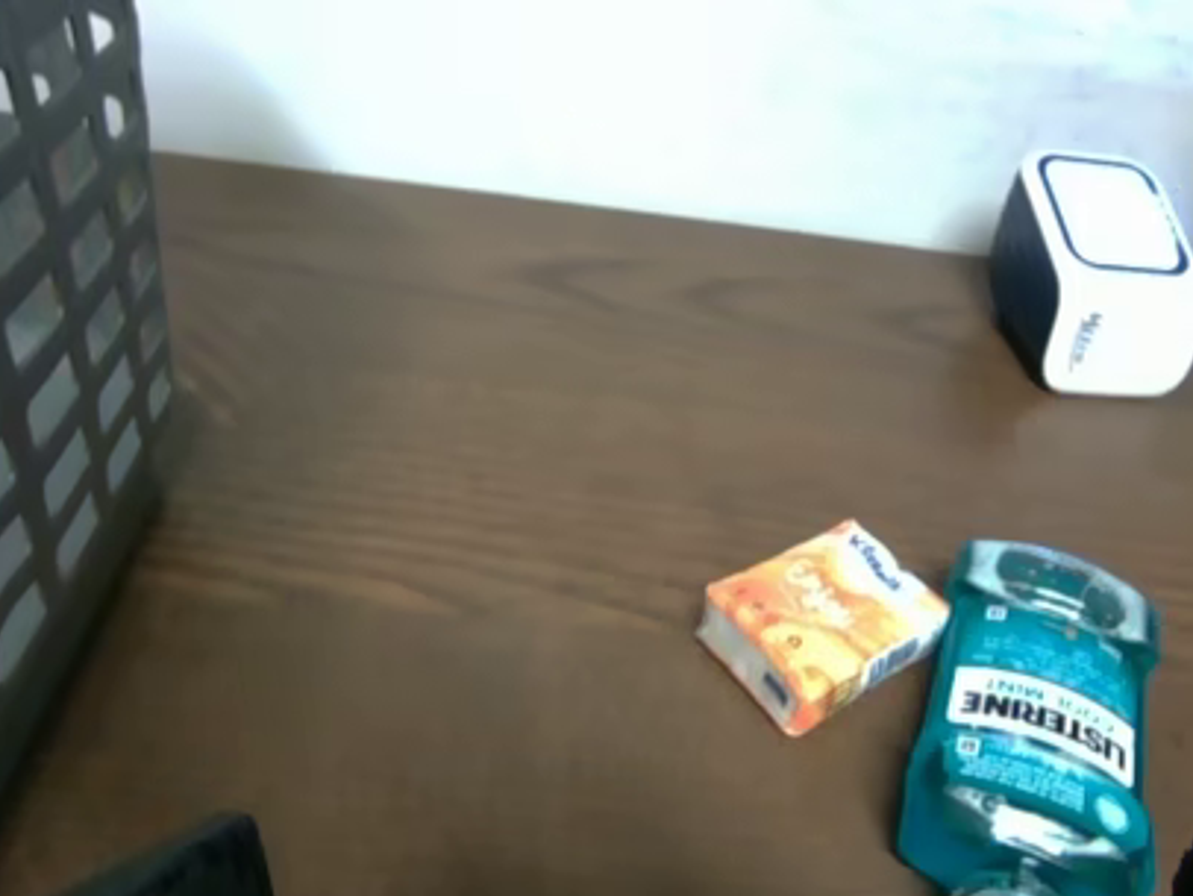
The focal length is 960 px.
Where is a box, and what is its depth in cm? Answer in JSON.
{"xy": [824, 624], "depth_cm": 31.3}
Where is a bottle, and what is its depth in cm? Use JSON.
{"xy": [1035, 768], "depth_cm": 26.8}
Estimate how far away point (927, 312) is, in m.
0.552
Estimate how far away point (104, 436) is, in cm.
28.5
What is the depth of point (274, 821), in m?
0.262
